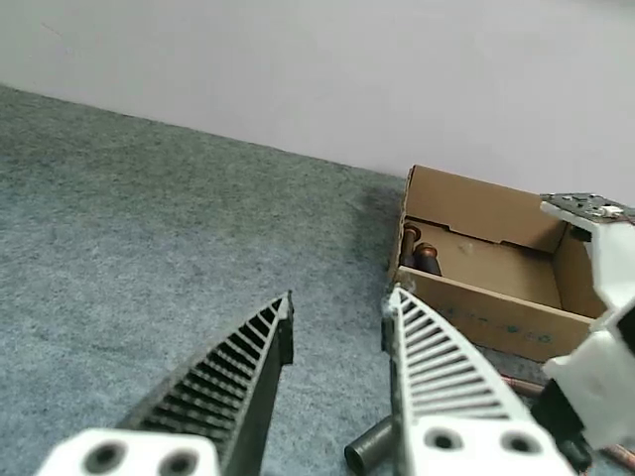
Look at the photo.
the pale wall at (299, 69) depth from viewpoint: 456 millimeters.
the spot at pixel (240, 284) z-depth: 342 millimeters.
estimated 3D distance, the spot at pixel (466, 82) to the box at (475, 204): 122 millimeters.
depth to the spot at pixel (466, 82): 439 millimeters.
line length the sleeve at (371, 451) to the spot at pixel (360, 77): 347 millimeters.
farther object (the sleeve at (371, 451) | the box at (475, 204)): The box.
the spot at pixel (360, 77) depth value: 452 millimeters.
